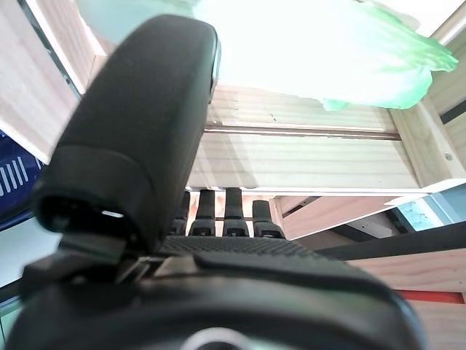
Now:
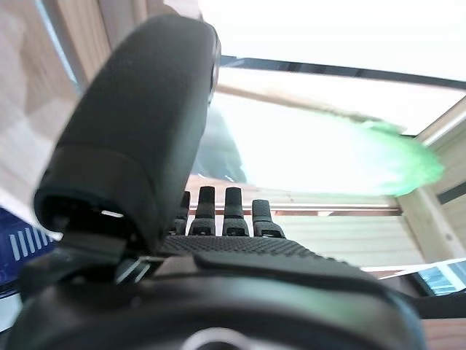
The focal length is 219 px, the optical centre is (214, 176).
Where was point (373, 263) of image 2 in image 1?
[359, 185]
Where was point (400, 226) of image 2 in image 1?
[394, 150]
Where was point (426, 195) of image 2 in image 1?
[427, 112]
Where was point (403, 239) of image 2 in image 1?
[396, 163]
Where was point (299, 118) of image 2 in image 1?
out of view
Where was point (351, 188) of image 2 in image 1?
[339, 88]
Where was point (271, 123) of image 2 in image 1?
out of view
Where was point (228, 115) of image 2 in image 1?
out of view
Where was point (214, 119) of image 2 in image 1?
out of view
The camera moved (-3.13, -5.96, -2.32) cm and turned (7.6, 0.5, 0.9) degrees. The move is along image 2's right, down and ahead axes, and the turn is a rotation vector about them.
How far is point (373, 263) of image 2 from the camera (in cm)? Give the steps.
Match in image 1: (359, 185)
Lens distortion: small
With the camera's turn undone = (359, 185) rotated by (-7.6, -0.5, -0.9) degrees = (359, 212)
Disparity in y = 212 − 263 = -51 px
Pixels from centre = 212 − 176 = 36 px
Depth = (focal length × move down − pixels from centre × move ahead) / disparity = (219 × (-5.96) − 36 × (-2.32)) / (-51) = (-1305.24 − (-83.52)) / (-51) = -1221.72 / (-51) = 24.0 cm
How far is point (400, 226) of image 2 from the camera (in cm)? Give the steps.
Match in image 1: (394, 150)
Lens distortion: small
With the camera's turn undone = (394, 150) rotated by (-7.6, -0.5, -0.9) degrees = (389, 176)
Disparity in y = 176 − 226 = -50 px
Pixels from centre = 176 − 176 = 0 px
Depth = (focal length × move down − pixels from centre × move ahead) / disparity = (219 × (-5.96) − 0 × (-2.32)) / (-50) = (-1305.24 − 0) / (-50) = -1305.24 / (-50) = 26.1 cm
